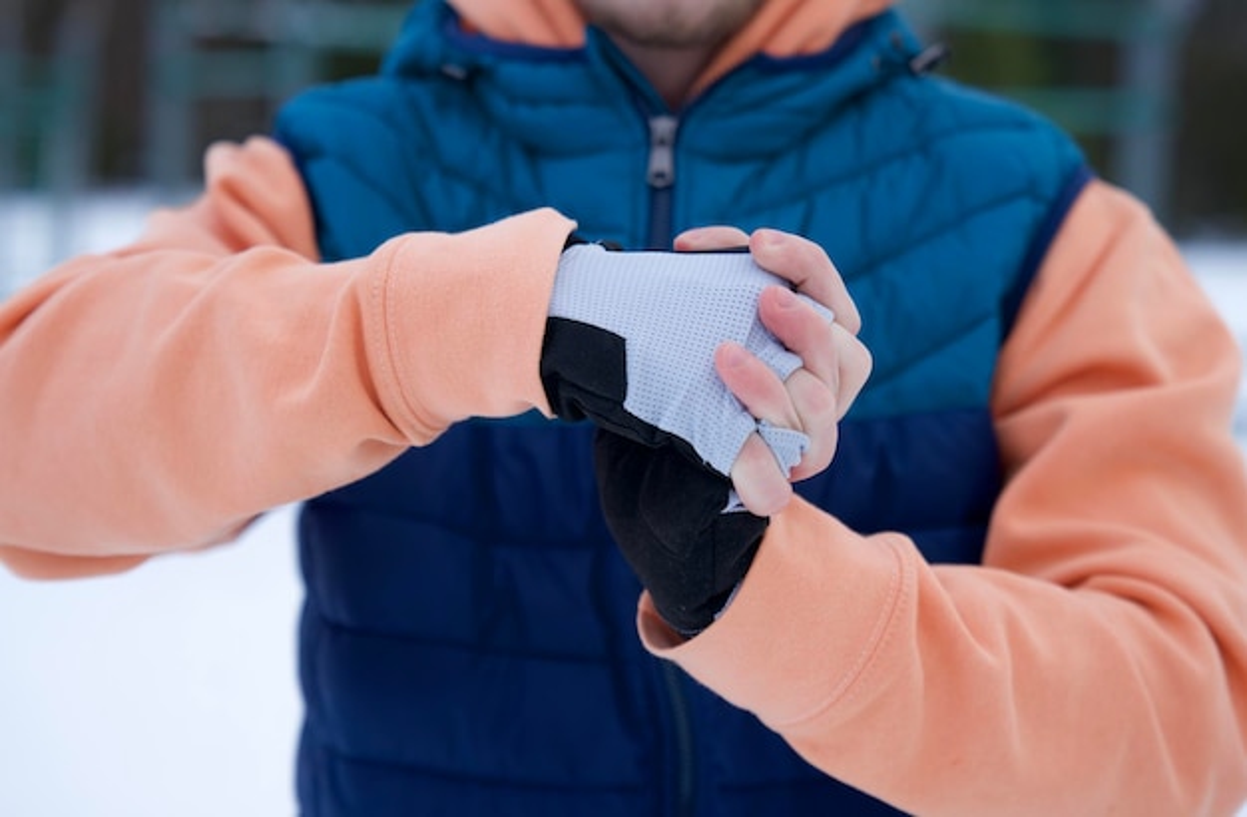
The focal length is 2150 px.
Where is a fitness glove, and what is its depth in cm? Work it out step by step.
Position in the image: (662, 349)
Opposite edges: (554, 287), (807, 439)
Apparent size = √((807 − 554)² + (439 − 287)²) = 295 px
Physical size ≈ 14.0 cm
Depth = focal length × physical size ÷ apparent size = 2150 × 14.0 ÷ 295 = 102.0 cm
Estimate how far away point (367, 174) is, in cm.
135.5
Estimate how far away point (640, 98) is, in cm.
135.5
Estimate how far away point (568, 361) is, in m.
1.033
